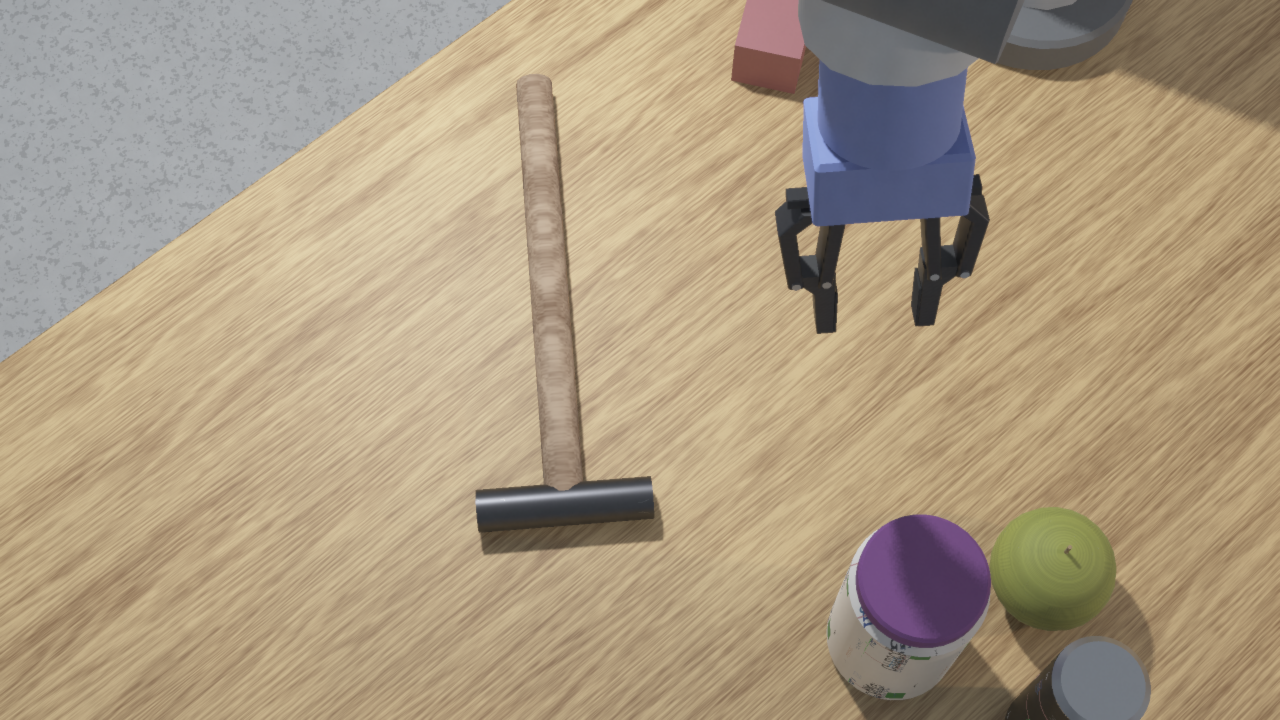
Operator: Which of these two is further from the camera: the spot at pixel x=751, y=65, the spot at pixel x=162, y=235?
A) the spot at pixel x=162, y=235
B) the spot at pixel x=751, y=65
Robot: A)
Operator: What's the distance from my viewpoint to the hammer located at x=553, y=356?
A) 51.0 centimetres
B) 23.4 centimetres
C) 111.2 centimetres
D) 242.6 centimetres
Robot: C)
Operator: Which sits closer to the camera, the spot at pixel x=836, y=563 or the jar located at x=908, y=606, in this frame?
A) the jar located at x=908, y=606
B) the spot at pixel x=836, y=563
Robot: A)
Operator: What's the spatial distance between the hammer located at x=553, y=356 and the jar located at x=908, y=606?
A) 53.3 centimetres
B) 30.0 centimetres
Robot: B)
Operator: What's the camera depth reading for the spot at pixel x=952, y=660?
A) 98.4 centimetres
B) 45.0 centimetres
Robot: A)
